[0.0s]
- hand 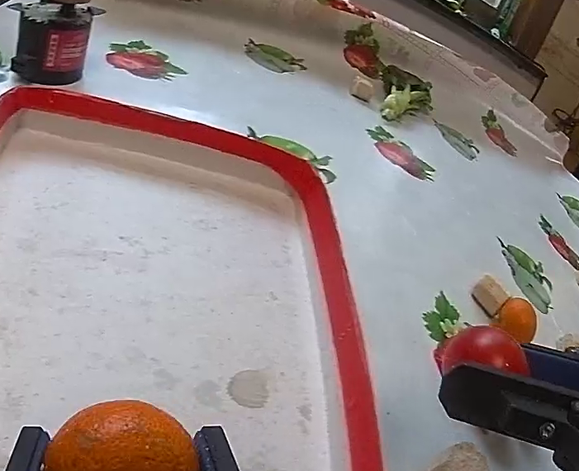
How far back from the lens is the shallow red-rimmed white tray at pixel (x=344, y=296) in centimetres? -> 26cm.
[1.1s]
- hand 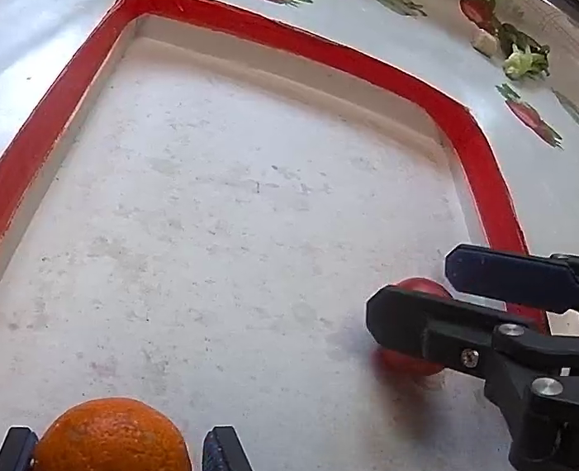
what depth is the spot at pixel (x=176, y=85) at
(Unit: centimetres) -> 24cm.
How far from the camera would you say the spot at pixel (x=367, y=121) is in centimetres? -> 29cm.
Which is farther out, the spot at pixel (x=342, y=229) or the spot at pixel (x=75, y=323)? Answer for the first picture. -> The spot at pixel (x=342, y=229).
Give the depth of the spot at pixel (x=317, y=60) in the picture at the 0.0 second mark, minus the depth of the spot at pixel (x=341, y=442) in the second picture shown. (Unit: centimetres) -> 51cm.
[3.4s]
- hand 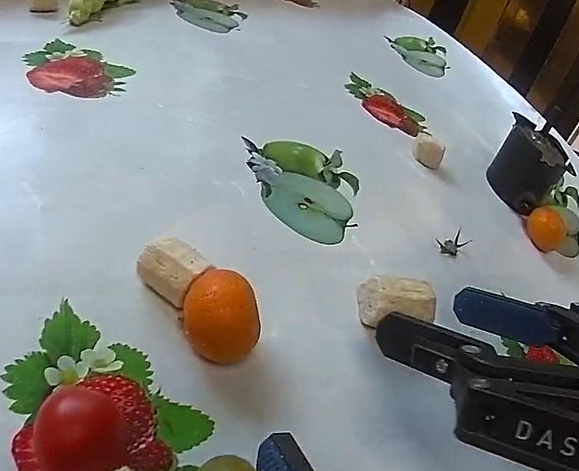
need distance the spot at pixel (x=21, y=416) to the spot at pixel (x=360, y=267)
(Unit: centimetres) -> 19cm.
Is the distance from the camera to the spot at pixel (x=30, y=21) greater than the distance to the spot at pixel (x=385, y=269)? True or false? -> True.
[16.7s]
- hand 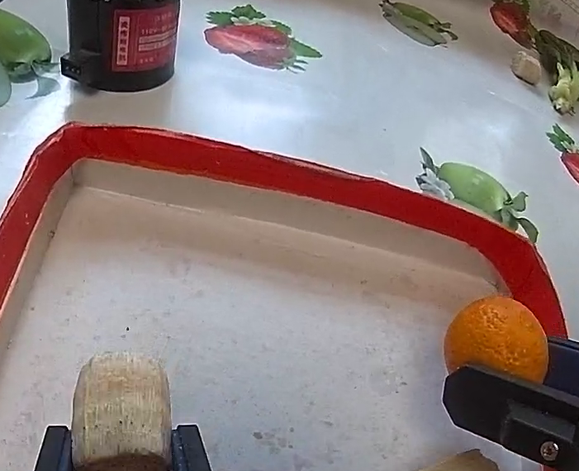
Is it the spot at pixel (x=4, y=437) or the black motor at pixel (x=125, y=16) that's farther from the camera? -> The black motor at pixel (x=125, y=16).
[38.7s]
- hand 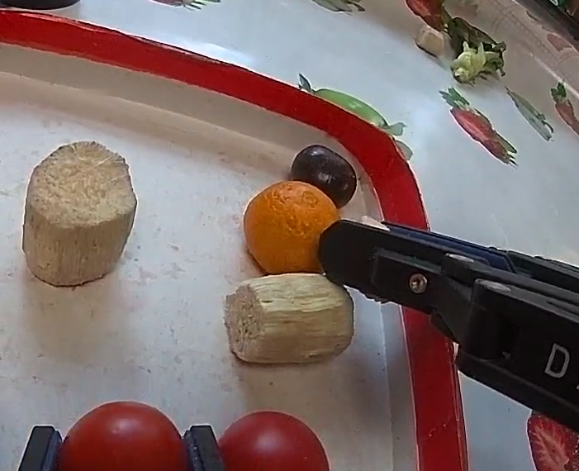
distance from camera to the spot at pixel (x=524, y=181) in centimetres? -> 38cm.
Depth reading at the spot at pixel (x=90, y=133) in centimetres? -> 19cm.
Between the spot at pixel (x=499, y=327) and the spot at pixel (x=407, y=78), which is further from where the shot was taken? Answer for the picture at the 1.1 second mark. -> The spot at pixel (x=407, y=78).
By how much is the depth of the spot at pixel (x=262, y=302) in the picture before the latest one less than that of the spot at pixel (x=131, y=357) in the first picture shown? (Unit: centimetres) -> 3cm.
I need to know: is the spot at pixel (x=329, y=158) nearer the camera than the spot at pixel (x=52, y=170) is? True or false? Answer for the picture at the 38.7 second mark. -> False.
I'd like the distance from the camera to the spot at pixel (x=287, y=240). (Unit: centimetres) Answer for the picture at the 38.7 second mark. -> 17cm.
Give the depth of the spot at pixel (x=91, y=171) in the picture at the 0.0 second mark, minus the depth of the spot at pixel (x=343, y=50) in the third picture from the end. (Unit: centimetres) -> -22cm.
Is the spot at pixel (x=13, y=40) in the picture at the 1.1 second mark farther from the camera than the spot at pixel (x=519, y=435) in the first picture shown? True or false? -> True.
